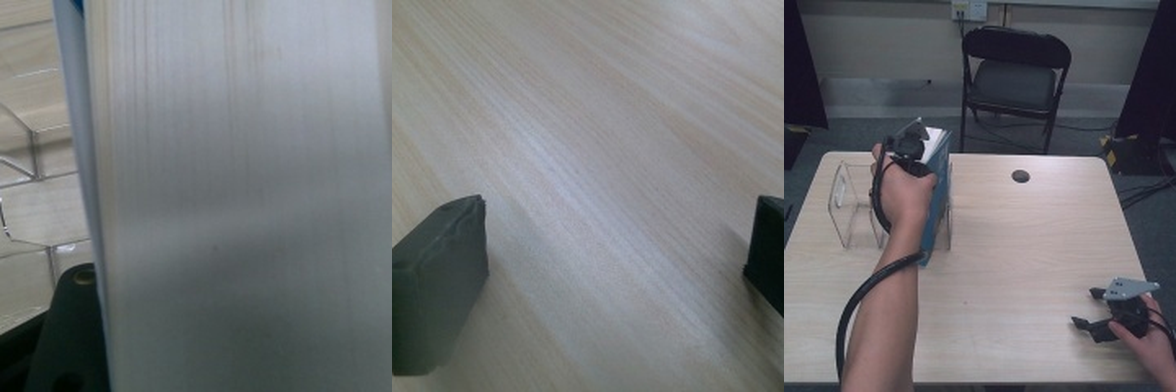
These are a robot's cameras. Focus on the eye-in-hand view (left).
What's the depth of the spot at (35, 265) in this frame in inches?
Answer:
10.5 inches
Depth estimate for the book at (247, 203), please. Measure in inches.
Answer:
2.4 inches
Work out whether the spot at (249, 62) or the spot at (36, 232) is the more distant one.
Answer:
the spot at (36, 232)
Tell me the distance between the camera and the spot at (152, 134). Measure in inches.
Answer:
2.4 inches
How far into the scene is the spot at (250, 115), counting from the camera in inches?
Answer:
2.4 inches
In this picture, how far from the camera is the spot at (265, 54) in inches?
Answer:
2.4 inches
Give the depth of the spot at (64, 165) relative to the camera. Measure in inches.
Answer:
11.2 inches
